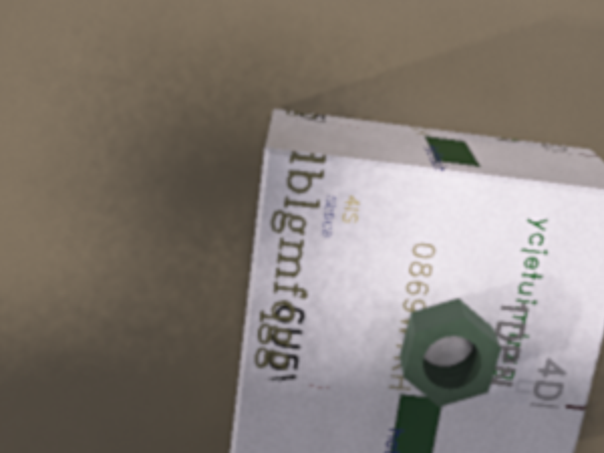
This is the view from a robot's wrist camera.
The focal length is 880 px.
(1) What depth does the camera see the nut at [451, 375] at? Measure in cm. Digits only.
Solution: 16.5
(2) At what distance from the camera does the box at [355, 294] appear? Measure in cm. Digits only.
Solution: 16.4
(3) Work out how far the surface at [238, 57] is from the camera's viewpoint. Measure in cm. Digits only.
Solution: 18.1
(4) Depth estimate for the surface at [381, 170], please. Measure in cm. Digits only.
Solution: 15.6
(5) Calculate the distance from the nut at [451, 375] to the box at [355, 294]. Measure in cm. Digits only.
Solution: 2.4
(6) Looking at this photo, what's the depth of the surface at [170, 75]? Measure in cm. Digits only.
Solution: 18.2
